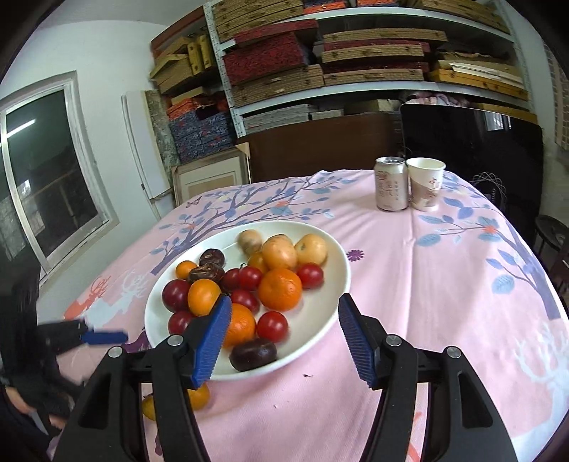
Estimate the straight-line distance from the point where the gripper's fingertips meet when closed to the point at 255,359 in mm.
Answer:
63

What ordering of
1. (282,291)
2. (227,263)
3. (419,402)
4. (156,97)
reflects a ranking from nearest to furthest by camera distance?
1. (419,402)
2. (282,291)
3. (227,263)
4. (156,97)

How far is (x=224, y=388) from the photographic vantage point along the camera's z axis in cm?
16.5

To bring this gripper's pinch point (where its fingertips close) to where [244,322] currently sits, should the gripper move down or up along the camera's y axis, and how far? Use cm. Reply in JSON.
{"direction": "down", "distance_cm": 3.4}

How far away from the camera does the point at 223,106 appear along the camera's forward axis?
127.1cm

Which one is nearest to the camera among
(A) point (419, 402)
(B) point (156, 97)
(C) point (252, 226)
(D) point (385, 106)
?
(A) point (419, 402)

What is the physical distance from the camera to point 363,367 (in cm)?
7.4

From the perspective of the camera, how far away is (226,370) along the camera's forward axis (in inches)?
6.76

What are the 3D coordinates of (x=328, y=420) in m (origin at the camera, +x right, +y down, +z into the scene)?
(0.032, 0.136, 0.123)

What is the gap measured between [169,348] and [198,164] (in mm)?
1476

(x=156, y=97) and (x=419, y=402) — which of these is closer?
(x=419, y=402)

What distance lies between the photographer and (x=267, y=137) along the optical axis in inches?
45.32

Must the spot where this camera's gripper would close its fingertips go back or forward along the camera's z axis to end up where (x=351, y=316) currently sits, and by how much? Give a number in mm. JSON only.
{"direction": "back", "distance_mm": 33}

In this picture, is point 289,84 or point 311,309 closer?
point 311,309

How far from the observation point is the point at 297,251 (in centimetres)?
26.7

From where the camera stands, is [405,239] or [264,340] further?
[405,239]

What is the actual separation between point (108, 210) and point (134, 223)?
0.216m

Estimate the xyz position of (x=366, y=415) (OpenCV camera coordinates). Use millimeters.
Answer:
(60, 130, 118)

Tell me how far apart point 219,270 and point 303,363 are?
14.4cm

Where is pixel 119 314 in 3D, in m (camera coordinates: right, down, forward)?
(-0.284, 0.123, 0.279)

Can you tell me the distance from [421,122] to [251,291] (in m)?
1.052

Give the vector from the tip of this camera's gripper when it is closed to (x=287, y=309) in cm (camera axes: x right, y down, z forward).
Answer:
(0.1, 3.0, 8.3)

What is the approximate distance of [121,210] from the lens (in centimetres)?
111.5

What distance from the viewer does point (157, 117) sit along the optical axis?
123.6cm

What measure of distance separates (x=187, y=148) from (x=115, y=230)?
797mm

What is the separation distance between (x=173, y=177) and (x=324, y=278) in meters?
1.553

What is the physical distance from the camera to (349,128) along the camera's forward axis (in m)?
0.982
